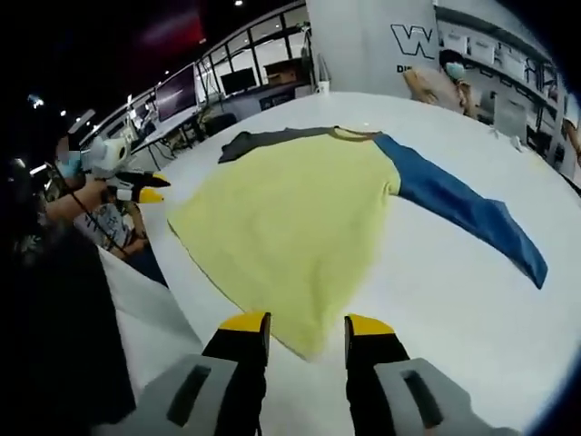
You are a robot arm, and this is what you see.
Prompt: Ranking the surface at (230, 78) and the surface at (198, 344) by distance from the camera, which comes out farther? Reply in plain English.
Response: The surface at (230, 78), by depth.

Prompt: Compute the depth of the surface at (439, 105) in camera coordinates. (in mm) Reply in plain English.
Response: Close to 848 mm.

Prompt: If I'm looking through this camera, how far away is the surface at (370, 289), in mm? Reply in plain English.
Response: It's roughly 169 mm from the lens.

Prompt: I want to know how far the surface at (294, 372) is from the camera. (in mm) Reply in plain English.
Response: Approximately 127 mm.

